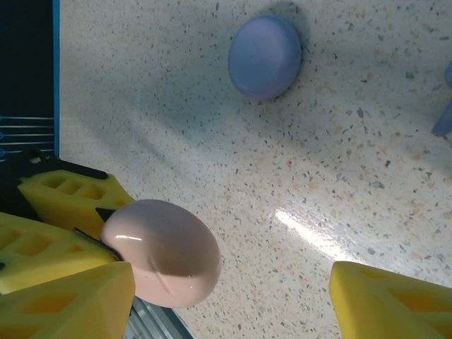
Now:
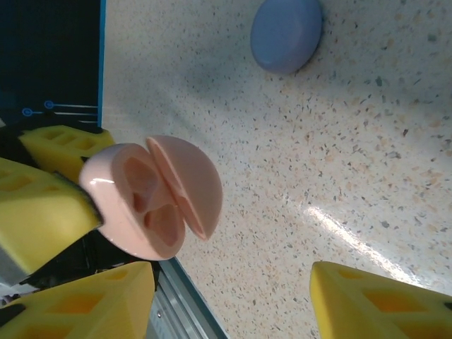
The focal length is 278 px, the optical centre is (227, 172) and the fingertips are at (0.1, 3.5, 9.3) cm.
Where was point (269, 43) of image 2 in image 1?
[249, 70]
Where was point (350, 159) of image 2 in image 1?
[334, 187]
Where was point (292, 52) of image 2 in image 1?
[272, 79]
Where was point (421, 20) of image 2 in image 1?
[399, 58]
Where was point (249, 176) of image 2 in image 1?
[229, 200]
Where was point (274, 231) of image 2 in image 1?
[258, 255]
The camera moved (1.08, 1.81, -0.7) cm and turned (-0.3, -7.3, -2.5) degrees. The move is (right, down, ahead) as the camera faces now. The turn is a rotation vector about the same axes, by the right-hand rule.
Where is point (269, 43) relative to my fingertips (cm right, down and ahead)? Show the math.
Match in image 1: (249, 70)
Lens distortion: small
Corrected for the turn = (249, 70) rotated by (0.3, 7.3, 2.5) degrees = (290, 68)
Parallax in y = 68 − 43 = 25 px
Pixels from centre = 68 − 172 = -104 px
Depth = (focal length × move down − pixels from centre × move ahead) ÷ parallax = (278 × 1.81 − (-104) × (-0.7)) ÷ 25 = (503.18 − 72.8) ÷ 25 = 430.38 ÷ 25 = 17.2 cm
Right of the camera ≈ 2.7 cm
Down from the camera ≈ -8.1 cm
Offset = (right, down, depth) − fingertips = (2.7, -8.1, 17.2) − (0.1, 3.5, 9.3) = (2.6, -11.6, 7.9) cm
Between the fingers? no
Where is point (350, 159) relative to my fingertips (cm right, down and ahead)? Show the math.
Match in image 1: (334, 187)
Lens distortion: small
Corrected for the turn = (334, 187) rotated by (0.3, 7.3, 2.5) degrees = (376, 192)
Parallax in y = 192 − 159 = 33 px
Pixels from centre = 192 − 172 = 20 px
Depth = (focal length × move down − pixels from centre × move ahead) ÷ parallax = (278 × 1.81 − 20 × (-0.7)) ÷ 33 = (503.18 − (-14)) ÷ 33 = 517.18 ÷ 33 = 15.7 cm
Right of the camera = (x − centre x) × depth ÷ focal length = (350 − 227) × 15.7 ÷ 278 = 6.9 cm
Down from the camera = (y − centre y) × depth ÷ focal length = (159 − 172) × 15.7 ÷ 278 = -0.7 cm
Offset = (right, down, depth) − fingertips = (6.9, -0.7, 15.7) − (0.1, 3.5, 9.3) = (6.8, -4.2, 6.4) cm
Between the fingers? no
